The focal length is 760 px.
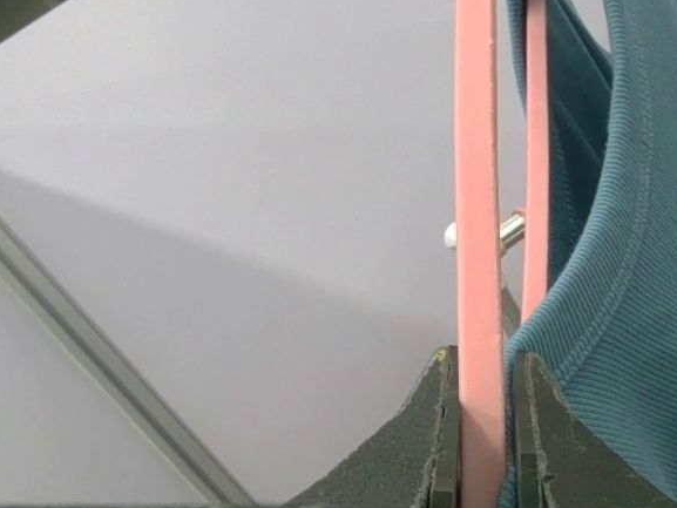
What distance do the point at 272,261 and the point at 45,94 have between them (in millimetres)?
280

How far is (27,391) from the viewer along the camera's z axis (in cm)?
80.8

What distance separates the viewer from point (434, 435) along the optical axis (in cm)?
9.7

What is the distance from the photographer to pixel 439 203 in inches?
34.44

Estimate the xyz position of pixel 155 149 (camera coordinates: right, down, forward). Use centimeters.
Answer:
(-18.5, -10.9, 85.8)

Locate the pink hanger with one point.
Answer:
[479,110]

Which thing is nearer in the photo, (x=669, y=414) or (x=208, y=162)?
(x=669, y=414)

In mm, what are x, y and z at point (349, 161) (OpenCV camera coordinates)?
(16, -103, 865)

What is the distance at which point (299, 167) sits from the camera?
2.834 feet

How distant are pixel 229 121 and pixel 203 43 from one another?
8.3 centimetres

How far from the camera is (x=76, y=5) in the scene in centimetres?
83.7

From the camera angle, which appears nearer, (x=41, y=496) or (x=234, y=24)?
(x=41, y=496)

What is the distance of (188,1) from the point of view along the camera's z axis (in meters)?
0.839

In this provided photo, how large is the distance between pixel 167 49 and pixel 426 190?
0.308 meters

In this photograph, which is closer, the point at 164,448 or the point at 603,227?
the point at 603,227

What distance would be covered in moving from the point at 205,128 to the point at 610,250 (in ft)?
2.420

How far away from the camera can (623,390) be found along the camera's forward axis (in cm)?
15.7

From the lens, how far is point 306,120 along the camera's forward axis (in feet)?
2.816
